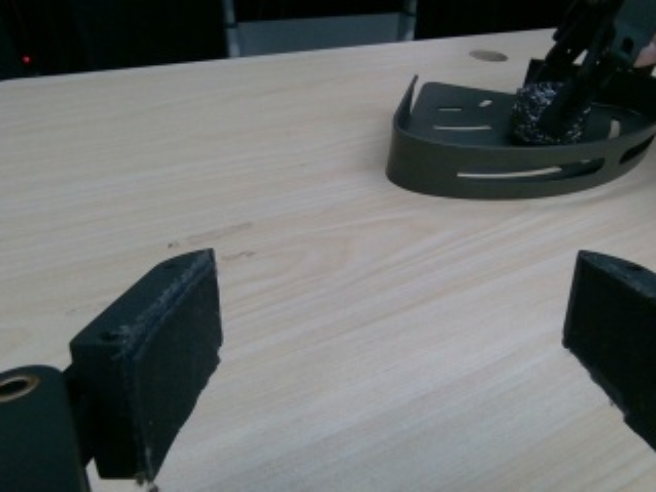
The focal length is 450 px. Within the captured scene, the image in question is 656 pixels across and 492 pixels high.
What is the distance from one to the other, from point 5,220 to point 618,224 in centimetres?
39.4

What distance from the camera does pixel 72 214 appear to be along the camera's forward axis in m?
0.287

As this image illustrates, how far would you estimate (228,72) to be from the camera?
18.87 inches

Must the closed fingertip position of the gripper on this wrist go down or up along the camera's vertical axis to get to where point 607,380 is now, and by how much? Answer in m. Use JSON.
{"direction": "down", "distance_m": 0.020}

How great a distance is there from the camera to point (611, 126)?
0.400 meters

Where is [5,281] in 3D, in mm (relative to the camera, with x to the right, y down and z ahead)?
(-170, 19, 242)

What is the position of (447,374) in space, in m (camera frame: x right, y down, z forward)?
(0.055, 0.059, 0.201)

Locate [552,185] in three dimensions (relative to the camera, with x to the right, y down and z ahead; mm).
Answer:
(160, -43, 306)

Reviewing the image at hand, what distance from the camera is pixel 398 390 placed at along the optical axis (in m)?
0.195

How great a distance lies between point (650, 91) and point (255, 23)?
3.770 ft

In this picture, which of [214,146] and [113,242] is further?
[214,146]

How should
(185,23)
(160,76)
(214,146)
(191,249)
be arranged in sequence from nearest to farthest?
(191,249) < (214,146) < (160,76) < (185,23)

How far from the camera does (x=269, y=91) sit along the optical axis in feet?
1.457

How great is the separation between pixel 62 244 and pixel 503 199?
283 mm

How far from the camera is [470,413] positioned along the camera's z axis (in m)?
0.186

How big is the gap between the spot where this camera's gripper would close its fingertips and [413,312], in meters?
0.123

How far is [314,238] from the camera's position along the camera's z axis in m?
0.273

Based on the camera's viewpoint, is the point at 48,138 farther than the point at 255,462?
Yes

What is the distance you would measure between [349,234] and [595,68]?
20.6 centimetres

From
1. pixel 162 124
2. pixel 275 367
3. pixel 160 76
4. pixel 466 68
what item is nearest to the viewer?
pixel 275 367

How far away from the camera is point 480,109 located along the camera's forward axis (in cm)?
42.0

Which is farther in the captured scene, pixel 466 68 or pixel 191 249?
pixel 466 68

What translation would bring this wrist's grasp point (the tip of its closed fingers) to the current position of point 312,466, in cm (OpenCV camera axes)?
(-2.3, 7.8, 5.8)

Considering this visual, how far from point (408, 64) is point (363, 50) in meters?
0.069

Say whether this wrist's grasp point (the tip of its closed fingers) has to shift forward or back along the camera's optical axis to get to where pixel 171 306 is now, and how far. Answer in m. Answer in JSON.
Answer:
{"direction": "back", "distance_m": 0.034}

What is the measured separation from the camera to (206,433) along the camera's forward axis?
180 mm

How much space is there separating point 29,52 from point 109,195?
0.966 m
